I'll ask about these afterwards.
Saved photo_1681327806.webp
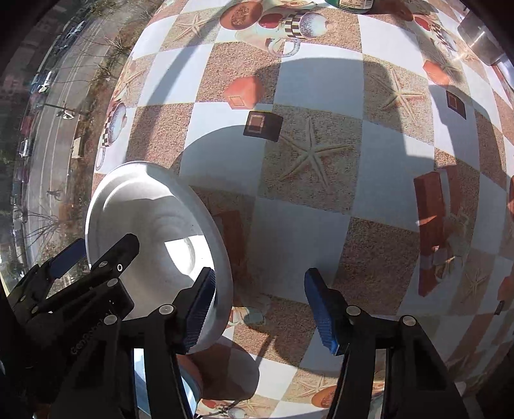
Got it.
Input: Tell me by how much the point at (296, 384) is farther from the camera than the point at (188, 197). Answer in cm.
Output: 3 centimeters
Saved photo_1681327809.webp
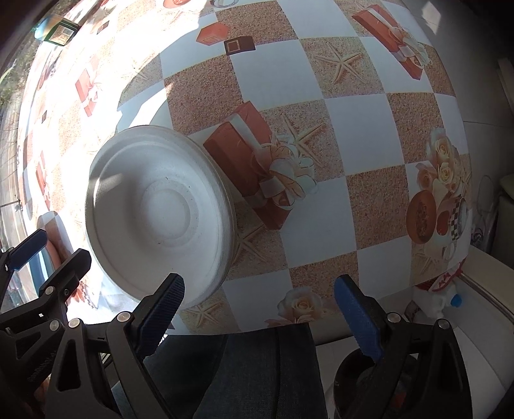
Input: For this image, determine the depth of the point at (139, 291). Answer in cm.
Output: 15 centimeters
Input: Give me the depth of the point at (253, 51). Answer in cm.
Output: 14 centimeters
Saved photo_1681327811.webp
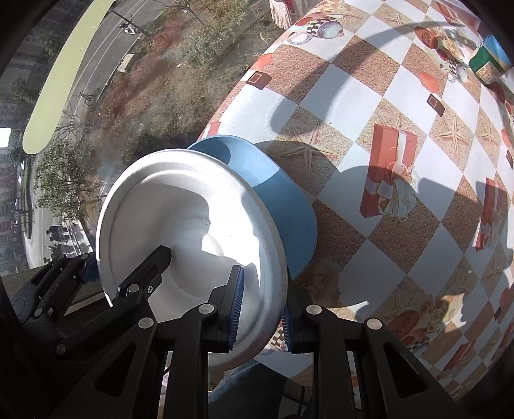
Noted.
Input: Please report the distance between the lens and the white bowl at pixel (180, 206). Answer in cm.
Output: 13 centimeters
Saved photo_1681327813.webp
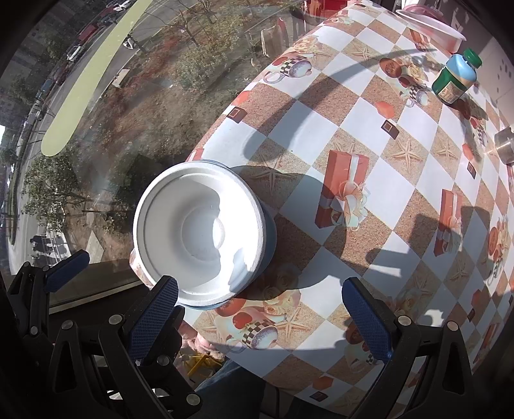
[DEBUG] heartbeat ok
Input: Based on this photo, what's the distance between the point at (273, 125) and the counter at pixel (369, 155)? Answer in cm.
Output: 11 centimeters
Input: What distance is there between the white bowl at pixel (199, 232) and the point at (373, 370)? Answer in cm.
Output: 27 centimeters
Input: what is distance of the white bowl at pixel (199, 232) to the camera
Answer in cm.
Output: 18 centimeters
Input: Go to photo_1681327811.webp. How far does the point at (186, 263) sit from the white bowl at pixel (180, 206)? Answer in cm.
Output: 4 centimeters
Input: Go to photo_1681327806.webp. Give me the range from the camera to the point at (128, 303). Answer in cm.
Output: 9 centimeters
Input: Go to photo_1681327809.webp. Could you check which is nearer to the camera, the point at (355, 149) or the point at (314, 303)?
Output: The point at (355, 149)
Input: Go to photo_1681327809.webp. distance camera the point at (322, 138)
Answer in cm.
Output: 15 centimeters
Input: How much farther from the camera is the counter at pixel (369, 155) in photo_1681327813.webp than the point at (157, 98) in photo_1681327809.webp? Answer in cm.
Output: 3 centimeters
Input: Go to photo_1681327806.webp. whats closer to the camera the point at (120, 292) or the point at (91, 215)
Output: The point at (120, 292)
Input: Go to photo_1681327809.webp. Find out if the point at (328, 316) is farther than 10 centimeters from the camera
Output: Yes
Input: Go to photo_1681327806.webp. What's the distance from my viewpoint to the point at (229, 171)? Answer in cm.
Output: 12 centimeters
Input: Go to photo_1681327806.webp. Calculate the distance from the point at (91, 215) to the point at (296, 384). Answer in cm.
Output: 22 centimeters
